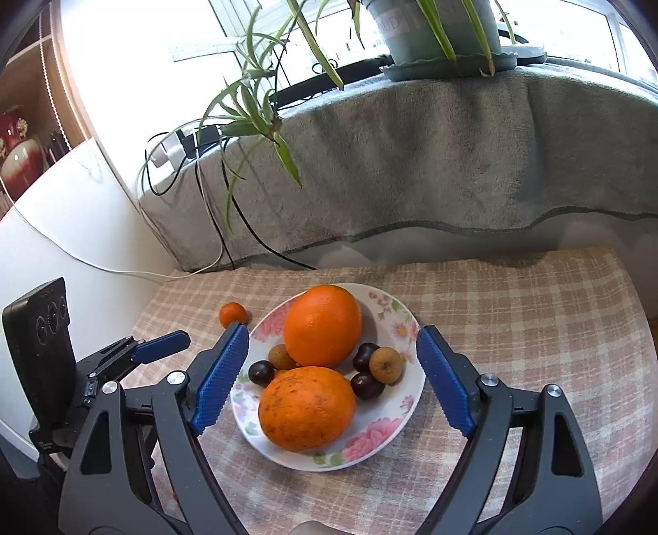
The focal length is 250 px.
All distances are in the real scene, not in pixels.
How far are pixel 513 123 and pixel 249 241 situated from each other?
1.231 ft

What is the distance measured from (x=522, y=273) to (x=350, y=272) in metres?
0.207

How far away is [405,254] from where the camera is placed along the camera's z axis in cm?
31.2

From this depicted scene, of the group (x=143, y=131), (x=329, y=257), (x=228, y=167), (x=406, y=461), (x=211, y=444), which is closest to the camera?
(x=406, y=461)

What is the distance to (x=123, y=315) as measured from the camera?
0.398 m

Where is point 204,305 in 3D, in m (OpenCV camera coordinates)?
(-0.211, 0.076, 0.382)

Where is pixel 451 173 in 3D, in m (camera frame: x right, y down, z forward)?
(0.110, -0.078, 0.203)

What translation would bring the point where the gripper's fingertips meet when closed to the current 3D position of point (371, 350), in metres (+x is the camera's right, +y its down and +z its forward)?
(0.032, 0.038, 0.068)

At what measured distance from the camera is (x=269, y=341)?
248mm

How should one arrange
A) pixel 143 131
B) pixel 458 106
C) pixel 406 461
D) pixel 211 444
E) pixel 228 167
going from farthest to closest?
1. pixel 143 131
2. pixel 228 167
3. pixel 211 444
4. pixel 458 106
5. pixel 406 461

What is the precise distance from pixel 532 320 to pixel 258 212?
0.349 metres

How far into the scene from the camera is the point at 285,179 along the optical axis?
0.929 feet

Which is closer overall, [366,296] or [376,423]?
[376,423]

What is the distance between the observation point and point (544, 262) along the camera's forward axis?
206mm

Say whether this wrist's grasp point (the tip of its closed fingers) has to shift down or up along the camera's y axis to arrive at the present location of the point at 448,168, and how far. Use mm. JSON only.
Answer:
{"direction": "up", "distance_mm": 119}

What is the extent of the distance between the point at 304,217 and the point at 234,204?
0.109 metres

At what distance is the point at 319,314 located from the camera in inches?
7.66

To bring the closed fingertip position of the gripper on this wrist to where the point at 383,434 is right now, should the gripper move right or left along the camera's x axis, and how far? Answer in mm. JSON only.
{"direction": "right", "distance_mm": 34}

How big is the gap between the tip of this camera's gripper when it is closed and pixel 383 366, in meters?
0.068

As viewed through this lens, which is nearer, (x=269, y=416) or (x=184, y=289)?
(x=269, y=416)

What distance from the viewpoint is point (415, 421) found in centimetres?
16.0

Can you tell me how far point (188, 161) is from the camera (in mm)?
322

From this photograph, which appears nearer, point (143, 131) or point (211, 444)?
point (211, 444)

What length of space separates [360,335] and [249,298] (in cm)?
20.2

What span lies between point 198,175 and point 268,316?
22.6 cm

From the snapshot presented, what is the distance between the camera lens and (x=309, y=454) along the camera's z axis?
0.146 meters

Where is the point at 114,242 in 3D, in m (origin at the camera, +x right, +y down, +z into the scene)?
(-0.458, -0.037, 0.391)
